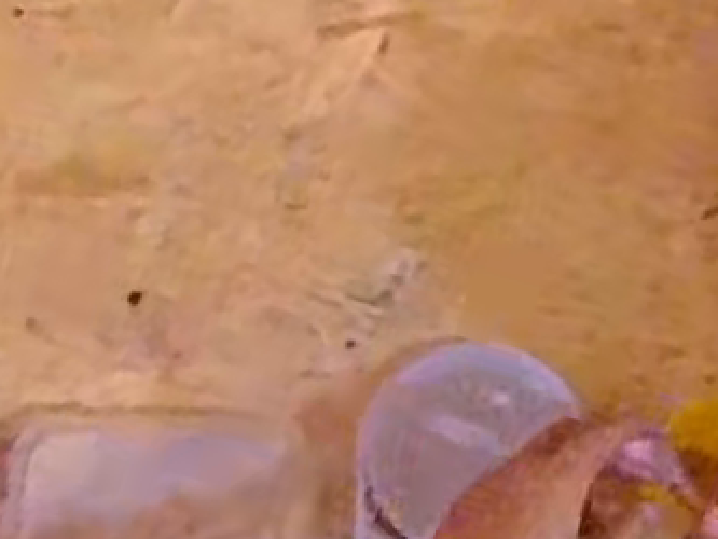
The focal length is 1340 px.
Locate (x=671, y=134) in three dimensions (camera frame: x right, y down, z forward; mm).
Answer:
(199, -85, 859)

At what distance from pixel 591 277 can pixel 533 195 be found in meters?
0.064

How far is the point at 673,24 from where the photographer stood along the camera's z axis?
2.871ft

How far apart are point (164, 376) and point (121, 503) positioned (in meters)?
0.079

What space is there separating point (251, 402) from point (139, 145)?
192 mm

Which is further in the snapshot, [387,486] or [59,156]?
[59,156]

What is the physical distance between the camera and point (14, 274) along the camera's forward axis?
0.831 meters

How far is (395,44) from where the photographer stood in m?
0.871

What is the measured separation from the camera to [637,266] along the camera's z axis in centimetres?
84.0

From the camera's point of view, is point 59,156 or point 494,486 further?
point 59,156

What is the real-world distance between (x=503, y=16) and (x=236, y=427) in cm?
32.1

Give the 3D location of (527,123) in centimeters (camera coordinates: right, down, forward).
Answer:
(10.8, -9.3, 86.7)

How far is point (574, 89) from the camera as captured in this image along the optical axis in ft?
2.858

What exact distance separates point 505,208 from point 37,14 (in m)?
0.337

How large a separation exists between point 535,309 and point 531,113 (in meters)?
0.129

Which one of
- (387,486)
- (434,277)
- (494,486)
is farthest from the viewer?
(434,277)

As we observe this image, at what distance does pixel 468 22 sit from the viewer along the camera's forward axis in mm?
877

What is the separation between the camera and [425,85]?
86.6 centimetres

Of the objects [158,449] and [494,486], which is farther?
[158,449]

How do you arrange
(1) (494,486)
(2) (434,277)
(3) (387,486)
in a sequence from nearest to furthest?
(1) (494,486) < (3) (387,486) < (2) (434,277)

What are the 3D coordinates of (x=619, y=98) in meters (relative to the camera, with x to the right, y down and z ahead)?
(0.167, -0.110, 0.868)

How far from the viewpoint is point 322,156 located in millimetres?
845

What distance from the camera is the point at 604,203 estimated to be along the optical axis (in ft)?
2.799
